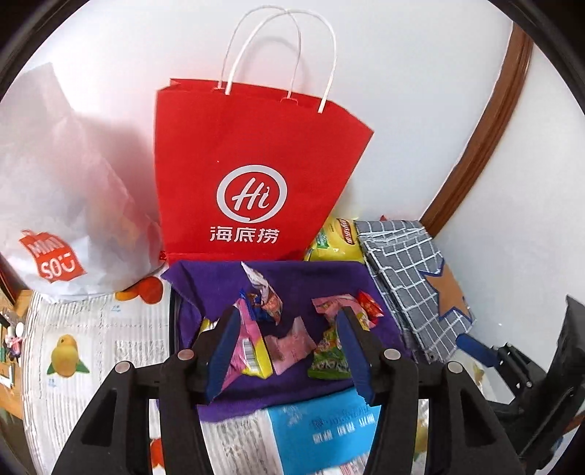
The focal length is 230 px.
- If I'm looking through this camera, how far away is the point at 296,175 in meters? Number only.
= 0.250
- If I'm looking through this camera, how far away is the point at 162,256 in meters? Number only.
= 0.332
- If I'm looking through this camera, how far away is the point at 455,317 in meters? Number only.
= 0.397
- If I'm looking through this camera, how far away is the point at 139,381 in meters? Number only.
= 0.060
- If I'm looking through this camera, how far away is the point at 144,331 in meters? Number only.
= 0.248
